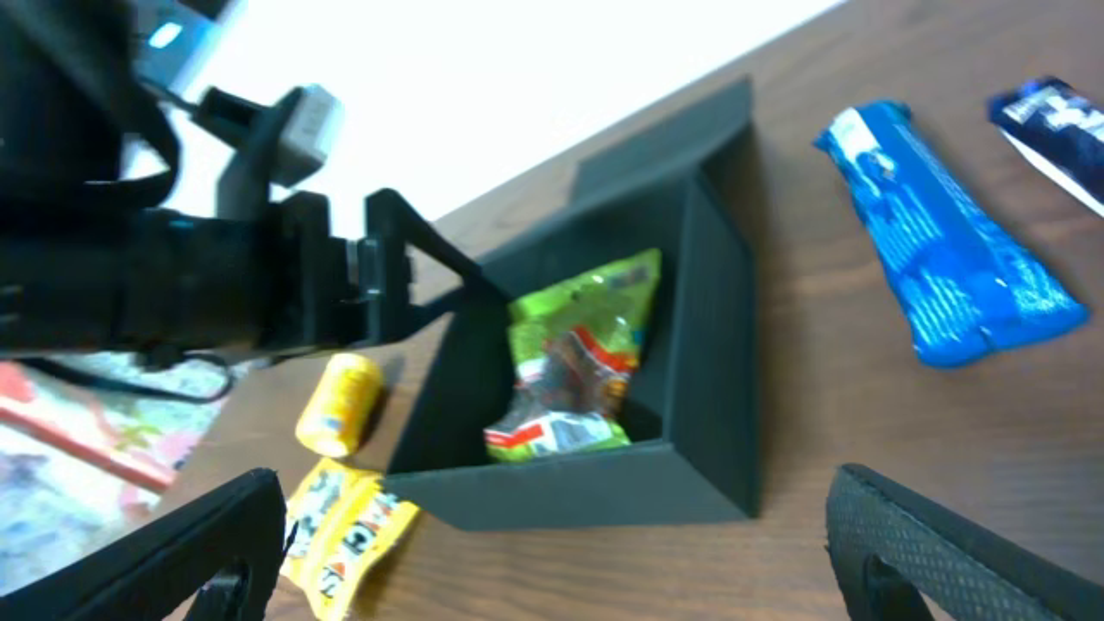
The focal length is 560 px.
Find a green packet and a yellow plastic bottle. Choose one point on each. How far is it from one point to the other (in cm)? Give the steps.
Green packet: at (580, 319), depth ≈ 36.6 cm
Yellow plastic bottle: at (342, 399), depth ≈ 53.4 cm
Difference across the image ≈ 23.1 cm
Depth difference = 53.4 − 36.6 = 16.8 cm
Total distance = √(difference across the image² + depth difference²) = √(23.1² + 16.8²) = 28.6 cm
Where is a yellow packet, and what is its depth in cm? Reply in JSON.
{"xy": [354, 520], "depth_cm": 42.2}
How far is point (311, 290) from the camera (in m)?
0.22
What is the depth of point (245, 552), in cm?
8.7
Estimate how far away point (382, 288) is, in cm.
22.3
